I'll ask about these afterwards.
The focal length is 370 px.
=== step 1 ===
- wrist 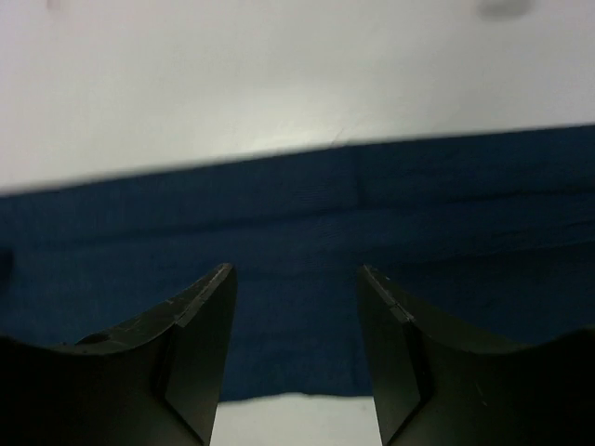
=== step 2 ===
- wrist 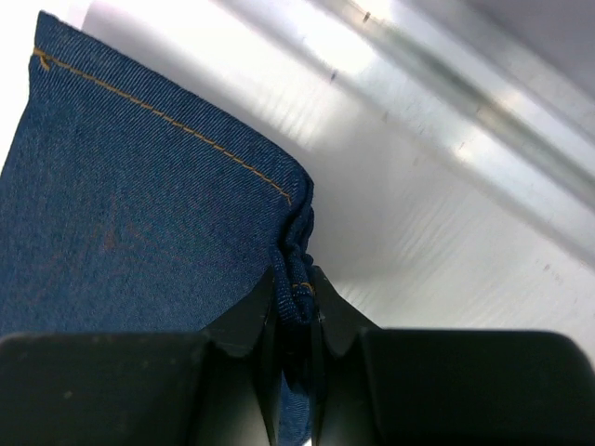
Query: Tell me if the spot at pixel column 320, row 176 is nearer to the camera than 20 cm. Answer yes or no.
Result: yes
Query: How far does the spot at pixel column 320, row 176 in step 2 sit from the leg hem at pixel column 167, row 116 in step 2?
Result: The vector from the leg hem at pixel column 167, row 116 in step 2 to the spot at pixel column 320, row 176 in step 2 has a length of 6.1 cm.
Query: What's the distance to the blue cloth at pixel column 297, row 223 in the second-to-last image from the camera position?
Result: Judging by eye, the blue cloth at pixel column 297, row 223 in the second-to-last image is 27.5 cm from the camera.
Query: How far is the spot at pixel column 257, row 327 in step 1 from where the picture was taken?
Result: The spot at pixel column 257, row 327 in step 1 has a depth from the camera of 30.4 cm.
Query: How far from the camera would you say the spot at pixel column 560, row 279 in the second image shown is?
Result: The spot at pixel column 560, row 279 in the second image shown has a depth from the camera of 13.8 cm.
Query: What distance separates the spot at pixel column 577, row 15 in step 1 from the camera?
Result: The distance from the camera to the spot at pixel column 577, row 15 in step 1 is 21.9 cm.
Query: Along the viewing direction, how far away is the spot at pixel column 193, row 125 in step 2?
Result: The camera sees the spot at pixel column 193, row 125 in step 2 at a depth of 13.6 cm.
